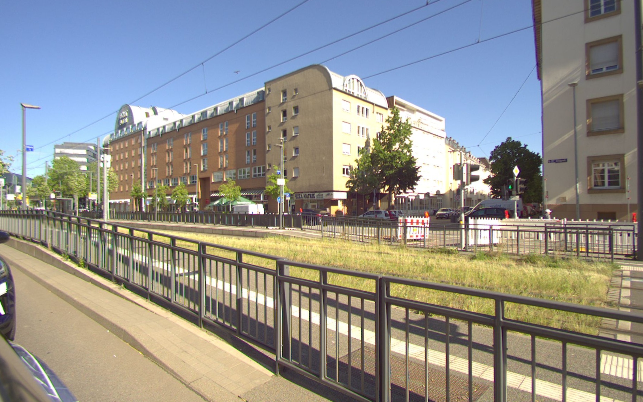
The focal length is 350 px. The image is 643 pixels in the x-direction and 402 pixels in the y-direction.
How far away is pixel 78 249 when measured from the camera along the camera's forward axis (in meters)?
7.25

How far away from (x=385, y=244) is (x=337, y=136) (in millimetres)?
32361

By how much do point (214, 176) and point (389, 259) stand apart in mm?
57913

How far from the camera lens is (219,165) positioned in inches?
2409

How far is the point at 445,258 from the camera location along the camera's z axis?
1053 centimetres

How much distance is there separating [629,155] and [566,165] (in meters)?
2.77

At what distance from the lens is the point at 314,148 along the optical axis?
44.9m

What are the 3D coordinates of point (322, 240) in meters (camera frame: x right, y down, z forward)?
(0.03, 1.58, 14.29)

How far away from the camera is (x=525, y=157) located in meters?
50.7

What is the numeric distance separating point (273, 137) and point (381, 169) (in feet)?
52.9

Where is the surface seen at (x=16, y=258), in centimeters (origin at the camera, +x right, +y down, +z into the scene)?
(-834, 154, 958)

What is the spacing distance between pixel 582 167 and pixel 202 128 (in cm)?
5901

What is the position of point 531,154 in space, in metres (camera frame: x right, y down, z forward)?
(30.18, -6.44, 50.30)

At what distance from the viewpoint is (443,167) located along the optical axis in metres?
70.3

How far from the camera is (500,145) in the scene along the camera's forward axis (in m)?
54.1

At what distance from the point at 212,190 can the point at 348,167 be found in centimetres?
2857

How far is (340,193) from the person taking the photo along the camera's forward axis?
153ft

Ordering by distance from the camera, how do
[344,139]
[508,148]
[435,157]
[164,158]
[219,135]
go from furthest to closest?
1. [164,158]
2. [435,157]
3. [219,135]
4. [508,148]
5. [344,139]

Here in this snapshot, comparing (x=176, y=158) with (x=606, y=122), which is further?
(x=176, y=158)

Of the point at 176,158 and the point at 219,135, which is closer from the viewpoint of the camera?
the point at 219,135

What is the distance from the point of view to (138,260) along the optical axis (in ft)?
25.8

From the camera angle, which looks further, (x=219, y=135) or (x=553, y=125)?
(x=219, y=135)

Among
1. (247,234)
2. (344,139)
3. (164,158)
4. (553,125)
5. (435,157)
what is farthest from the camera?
(164,158)
